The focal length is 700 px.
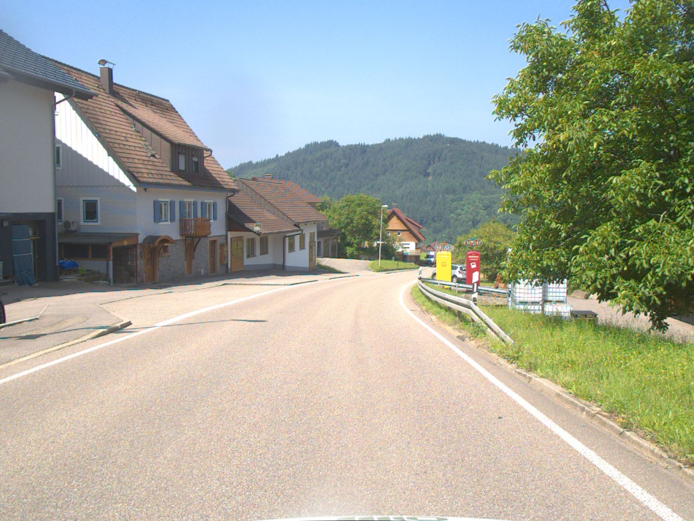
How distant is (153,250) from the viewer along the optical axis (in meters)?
41.6

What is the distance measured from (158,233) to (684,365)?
37.4 m

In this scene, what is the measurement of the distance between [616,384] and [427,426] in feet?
7.38

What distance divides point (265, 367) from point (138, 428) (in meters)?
3.52

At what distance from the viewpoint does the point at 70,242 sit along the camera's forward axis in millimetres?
36342

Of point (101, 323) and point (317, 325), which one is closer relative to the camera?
point (101, 323)

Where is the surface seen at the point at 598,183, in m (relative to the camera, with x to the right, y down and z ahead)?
(4.74, -1.37, 13.12)

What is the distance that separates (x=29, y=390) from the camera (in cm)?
786

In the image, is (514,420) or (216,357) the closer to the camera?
(514,420)

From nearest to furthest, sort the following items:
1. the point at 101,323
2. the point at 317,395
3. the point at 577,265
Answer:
the point at 317,395
the point at 577,265
the point at 101,323

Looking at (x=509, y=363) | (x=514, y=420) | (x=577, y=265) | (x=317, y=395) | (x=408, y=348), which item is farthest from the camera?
(x=577, y=265)

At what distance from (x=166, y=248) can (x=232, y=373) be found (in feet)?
115

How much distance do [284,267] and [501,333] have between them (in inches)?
2090

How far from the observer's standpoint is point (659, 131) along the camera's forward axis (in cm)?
1270

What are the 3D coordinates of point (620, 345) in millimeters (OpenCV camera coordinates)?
(4010, 1184, 10221)

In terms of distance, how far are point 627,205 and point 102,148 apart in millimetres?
33662

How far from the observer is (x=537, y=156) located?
13.6 m

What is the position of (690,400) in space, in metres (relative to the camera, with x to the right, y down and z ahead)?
(3.23, 1.25, 6.56)

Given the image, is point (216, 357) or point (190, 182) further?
point (190, 182)

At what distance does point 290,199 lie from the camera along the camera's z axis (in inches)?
2842

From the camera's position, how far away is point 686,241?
35.6 ft

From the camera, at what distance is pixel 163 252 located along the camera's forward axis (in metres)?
42.3

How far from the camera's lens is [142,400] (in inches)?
291
